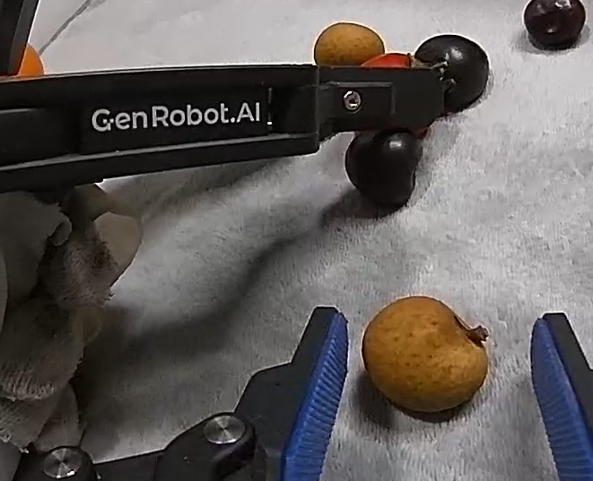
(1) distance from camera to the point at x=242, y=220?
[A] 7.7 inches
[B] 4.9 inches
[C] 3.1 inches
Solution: [A] 7.7 inches
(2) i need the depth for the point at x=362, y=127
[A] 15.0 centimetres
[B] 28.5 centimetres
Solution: [A] 15.0 centimetres
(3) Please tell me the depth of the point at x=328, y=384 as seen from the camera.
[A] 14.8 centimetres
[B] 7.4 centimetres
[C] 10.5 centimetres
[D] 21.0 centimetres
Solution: [C] 10.5 centimetres
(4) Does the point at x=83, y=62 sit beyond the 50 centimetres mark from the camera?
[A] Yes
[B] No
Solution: [B] No
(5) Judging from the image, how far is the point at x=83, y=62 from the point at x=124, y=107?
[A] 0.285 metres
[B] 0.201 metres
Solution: [A] 0.285 metres
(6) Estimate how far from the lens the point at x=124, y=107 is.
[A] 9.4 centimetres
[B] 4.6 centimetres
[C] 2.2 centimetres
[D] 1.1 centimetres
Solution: [A] 9.4 centimetres
